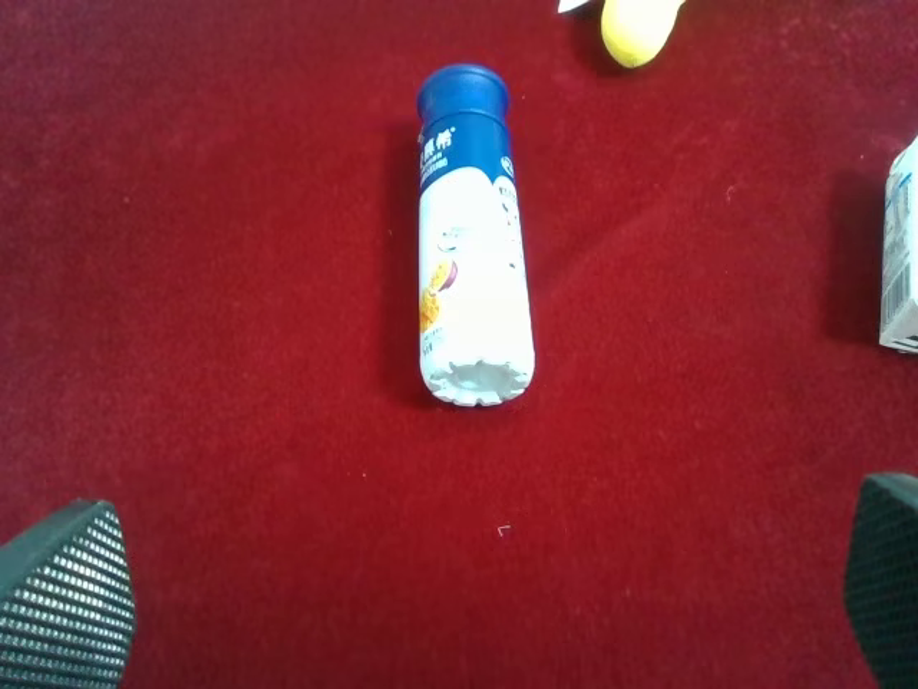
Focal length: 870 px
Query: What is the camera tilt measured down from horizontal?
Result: ~58°.
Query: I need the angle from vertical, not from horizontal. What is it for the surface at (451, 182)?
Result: ~70°.
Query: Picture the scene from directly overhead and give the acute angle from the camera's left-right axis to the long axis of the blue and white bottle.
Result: ~88°.
